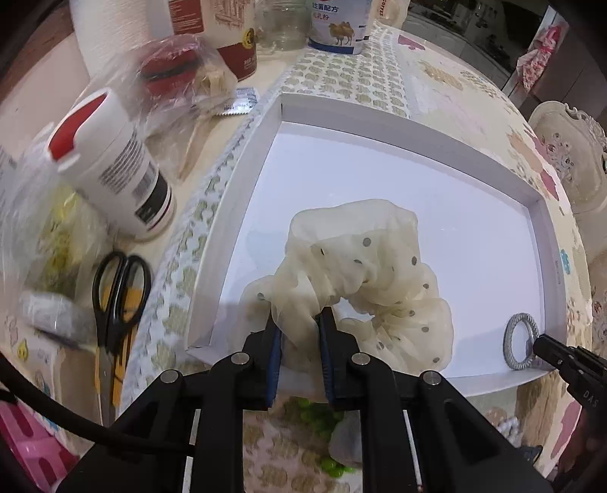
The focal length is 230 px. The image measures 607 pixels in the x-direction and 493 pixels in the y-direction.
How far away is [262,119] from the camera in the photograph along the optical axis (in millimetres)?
153

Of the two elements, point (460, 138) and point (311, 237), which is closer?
point (311, 237)

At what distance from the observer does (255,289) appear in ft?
0.38

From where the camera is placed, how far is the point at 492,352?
0.437 ft

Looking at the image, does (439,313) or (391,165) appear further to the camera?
(391,165)

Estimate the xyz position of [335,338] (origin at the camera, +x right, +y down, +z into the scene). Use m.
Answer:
(0.013, 0.033, 0.089)

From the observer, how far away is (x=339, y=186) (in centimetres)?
17.2

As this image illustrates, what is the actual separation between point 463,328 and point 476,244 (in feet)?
0.25

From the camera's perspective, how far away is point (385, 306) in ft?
0.37

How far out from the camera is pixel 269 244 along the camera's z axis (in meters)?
0.15

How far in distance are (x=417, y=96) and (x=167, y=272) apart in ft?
1.21

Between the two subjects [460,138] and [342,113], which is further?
[460,138]

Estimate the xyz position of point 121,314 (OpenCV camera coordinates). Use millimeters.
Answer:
(-128, 42, 123)

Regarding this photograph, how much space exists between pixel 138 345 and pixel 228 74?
0.25m

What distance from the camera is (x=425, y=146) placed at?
0.18 m

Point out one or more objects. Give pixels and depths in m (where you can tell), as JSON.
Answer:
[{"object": "paper towel roll", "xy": [121, 34]}, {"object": "cream dotted scrunchie", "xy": [364, 280], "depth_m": 0.112}, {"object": "red cap", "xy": [69, 134]}, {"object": "chair", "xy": [569, 151]}, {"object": "hair tie", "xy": [520, 345]}, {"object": "shallow white tray", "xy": [410, 132], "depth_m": 0.176}]

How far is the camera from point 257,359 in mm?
78

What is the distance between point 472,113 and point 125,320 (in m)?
0.52
